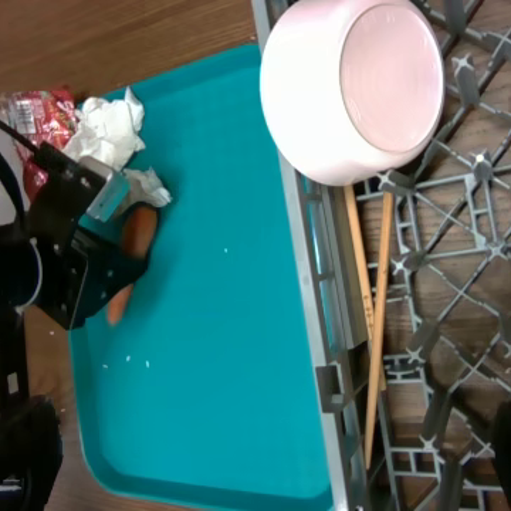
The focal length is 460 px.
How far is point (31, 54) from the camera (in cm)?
53.1
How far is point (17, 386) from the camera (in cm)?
54.9
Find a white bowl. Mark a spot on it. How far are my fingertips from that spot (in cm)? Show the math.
Where the fingertips would meet: pixel (275, 422), depth ≈ 9.5 cm
White bowl: pixel (352, 78), depth ≈ 24.2 cm
Ahead = object depth − fingertip depth = 24.2 − 9.5 = 14.7 cm
Right of the fingertips ≈ 4.0 cm
Down from the fingertips ≈ -12.7 cm
Total distance = √(ahead² + right² + down²) = √(14.7² + 4.0² + (-12.7)²) = 19.8 cm
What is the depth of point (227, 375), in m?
0.428
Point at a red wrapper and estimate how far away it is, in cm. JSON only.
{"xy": [40, 111], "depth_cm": 46.9}
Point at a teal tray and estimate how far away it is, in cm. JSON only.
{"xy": [200, 426], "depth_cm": 44.5}
